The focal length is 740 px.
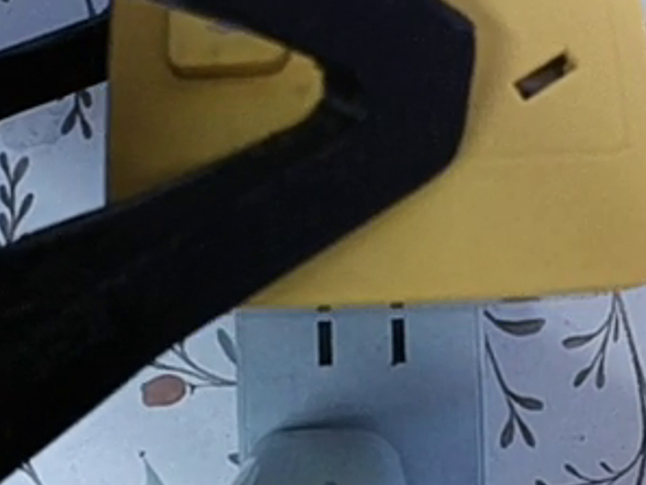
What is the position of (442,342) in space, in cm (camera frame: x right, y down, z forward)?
(2.2, 1.9, 13.8)

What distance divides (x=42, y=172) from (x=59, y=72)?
5.0cm

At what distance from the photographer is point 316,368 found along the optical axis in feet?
0.450

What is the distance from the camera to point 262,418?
0.137 metres

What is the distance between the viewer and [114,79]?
0.244ft

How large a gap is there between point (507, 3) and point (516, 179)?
19 millimetres

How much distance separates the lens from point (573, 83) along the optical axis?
0.073 metres

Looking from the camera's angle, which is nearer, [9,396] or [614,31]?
[9,396]

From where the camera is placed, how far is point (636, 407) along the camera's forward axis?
15.4cm

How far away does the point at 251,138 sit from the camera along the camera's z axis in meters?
0.073

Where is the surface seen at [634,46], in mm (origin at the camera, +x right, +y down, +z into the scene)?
(34, -21, 73)

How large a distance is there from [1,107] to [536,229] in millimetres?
93

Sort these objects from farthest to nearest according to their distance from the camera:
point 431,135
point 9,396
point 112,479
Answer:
point 112,479 → point 431,135 → point 9,396

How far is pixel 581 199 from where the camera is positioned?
7.2 cm

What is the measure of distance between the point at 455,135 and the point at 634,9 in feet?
0.087

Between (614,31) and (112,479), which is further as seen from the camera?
(112,479)

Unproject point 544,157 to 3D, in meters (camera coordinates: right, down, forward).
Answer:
(0.022, -0.008, 0.072)

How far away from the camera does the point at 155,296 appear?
0.173ft

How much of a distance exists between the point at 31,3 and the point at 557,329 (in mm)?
148

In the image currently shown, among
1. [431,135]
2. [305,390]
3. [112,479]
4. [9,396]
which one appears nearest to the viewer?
[9,396]

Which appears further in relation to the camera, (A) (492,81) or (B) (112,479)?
(B) (112,479)

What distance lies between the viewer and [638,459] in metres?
0.153

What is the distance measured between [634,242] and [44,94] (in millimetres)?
98
